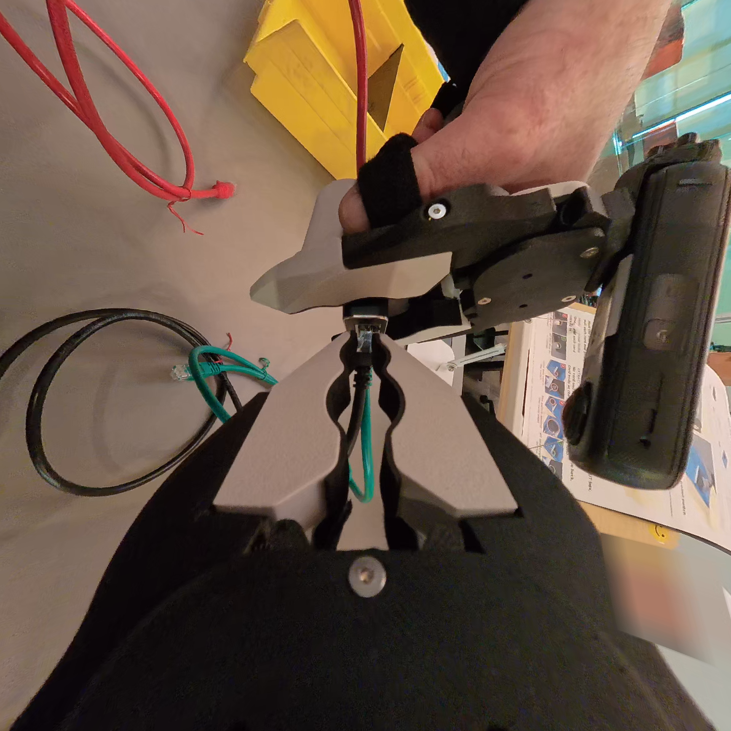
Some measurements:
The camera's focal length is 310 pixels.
**Question:** Guess how far the switch at column 366, row 321 is from the lens.
**Answer:** 14.7 cm.

**Question:** Looking at this photo, what's the depth of the point at column 137, row 423?
**Answer:** 24.8 cm.

**Question:** What is the depth value of the point at column 80, row 598?
**Answer:** 21.7 cm.

**Question:** Which sits further from the lens, the point at column 415, row 86 or the point at column 629, row 319?
**Answer:** The point at column 415, row 86.

**Question:** Compute the depth of the point at column 430, row 623 in camera coordinates.
**Answer:** 4.5 cm.

**Question:** What's the camera's distance to the point at column 497, row 446?
**Answer:** 7.8 cm.

**Question:** What's the range from the camera to the point at column 67, row 377?
**Answer:** 21.9 cm.

**Question:** Length of the straight line joining the point at column 497, row 446 and the switch at column 366, row 321?
**Answer:** 8.7 cm.

